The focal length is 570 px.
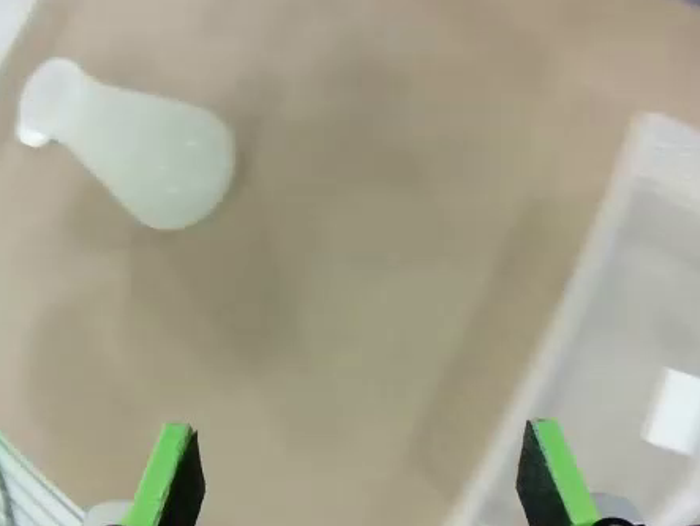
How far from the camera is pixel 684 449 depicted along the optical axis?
32.0 cm

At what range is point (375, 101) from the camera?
42.6 centimetres

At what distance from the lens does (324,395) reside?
39.7 cm

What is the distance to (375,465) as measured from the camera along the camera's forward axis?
37.8 cm

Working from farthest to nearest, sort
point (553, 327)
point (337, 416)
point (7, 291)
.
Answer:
point (7, 291), point (337, 416), point (553, 327)

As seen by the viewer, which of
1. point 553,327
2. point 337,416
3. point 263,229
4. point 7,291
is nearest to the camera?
point 553,327

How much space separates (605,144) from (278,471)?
33.0cm

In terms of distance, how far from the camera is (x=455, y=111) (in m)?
0.406

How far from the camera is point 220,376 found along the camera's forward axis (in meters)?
0.423

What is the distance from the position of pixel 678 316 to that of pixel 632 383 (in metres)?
0.054

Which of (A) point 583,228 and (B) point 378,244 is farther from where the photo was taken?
(B) point 378,244

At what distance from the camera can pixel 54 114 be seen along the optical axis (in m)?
0.309

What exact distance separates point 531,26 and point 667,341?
0.250 m

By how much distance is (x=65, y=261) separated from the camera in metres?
0.489

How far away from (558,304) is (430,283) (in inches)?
3.46

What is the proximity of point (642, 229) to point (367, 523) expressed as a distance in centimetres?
27.6

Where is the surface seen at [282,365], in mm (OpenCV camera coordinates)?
(-49, 74, 410)

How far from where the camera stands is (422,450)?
371 millimetres

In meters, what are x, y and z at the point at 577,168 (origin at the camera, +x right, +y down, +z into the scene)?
(0.157, -0.066, 0.373)

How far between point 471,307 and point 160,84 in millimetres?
339

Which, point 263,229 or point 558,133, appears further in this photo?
point 263,229

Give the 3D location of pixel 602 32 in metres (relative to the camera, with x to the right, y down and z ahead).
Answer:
(0.190, -0.175, 0.383)

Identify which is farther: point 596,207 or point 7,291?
point 7,291
